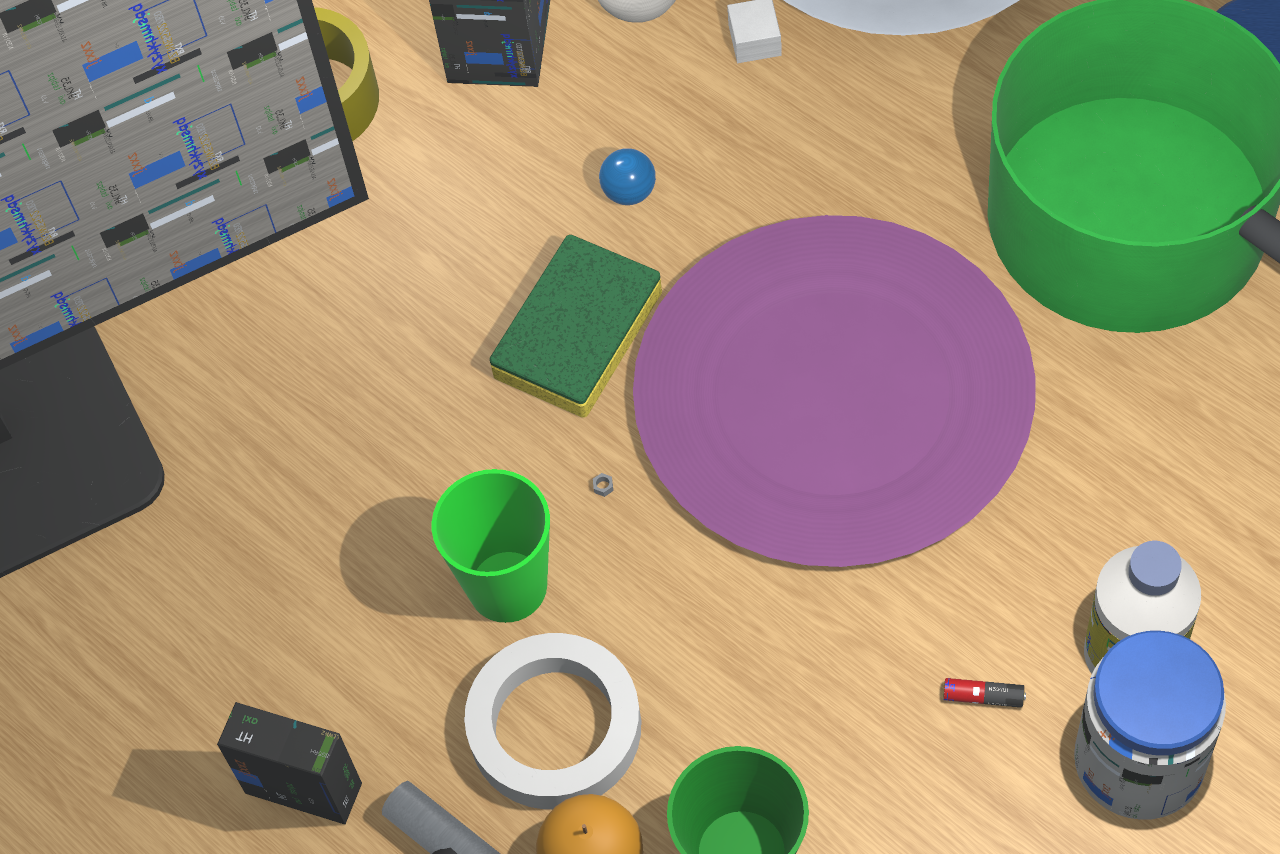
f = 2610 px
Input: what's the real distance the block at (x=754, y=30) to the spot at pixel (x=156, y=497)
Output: 0.54 m
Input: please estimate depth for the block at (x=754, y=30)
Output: 1.88 m
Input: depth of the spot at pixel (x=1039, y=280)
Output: 1.76 m
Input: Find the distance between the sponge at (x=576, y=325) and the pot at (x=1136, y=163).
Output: 0.41 m
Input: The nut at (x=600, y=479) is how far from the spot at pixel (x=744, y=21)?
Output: 0.37 m
